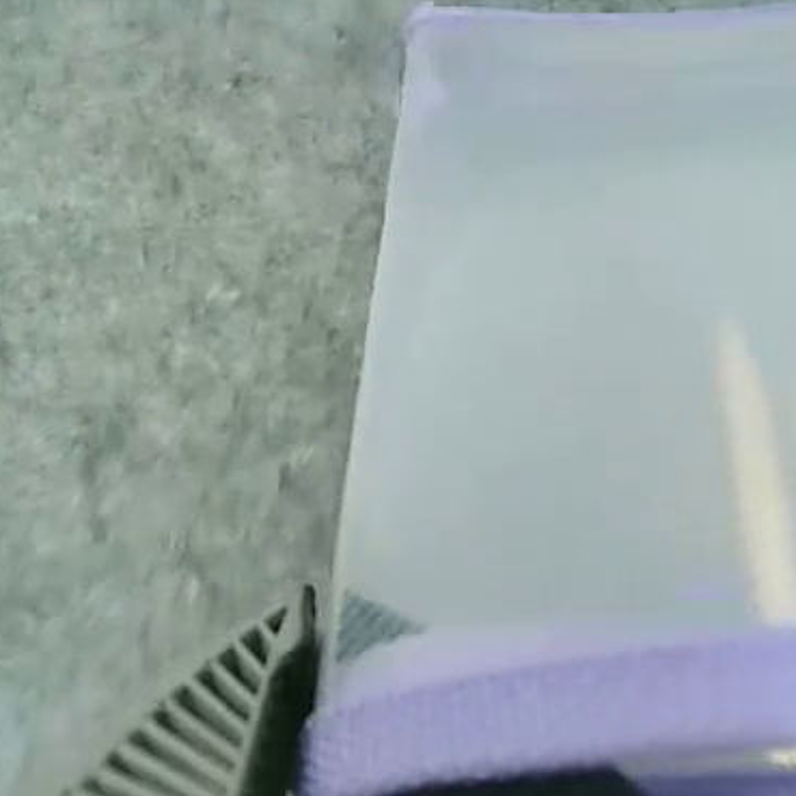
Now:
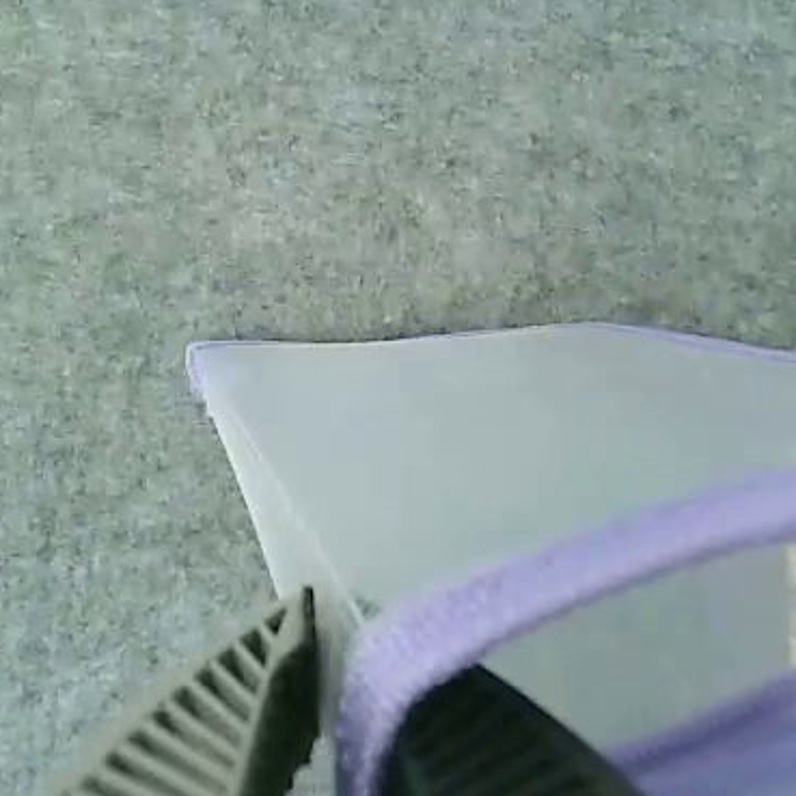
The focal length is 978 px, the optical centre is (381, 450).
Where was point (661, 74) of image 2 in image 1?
out of view
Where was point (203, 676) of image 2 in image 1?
on the gripper
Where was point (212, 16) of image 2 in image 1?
out of view
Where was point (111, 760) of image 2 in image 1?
on the gripper
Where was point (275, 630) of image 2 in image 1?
on the gripper
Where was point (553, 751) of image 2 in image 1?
on the gripper
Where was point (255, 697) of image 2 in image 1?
on the gripper
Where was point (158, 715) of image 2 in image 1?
on the gripper
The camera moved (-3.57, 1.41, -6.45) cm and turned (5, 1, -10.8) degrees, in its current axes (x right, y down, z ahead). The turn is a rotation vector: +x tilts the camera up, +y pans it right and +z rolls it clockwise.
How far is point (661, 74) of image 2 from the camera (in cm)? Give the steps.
Same point in image 1: out of view, so can't triangulate
Depth ≈ 31.6 cm
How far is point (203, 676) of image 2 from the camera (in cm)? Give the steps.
Same point in image 1: it moves with the camera, so can't triangulate
Depth ≈ 11.0 cm
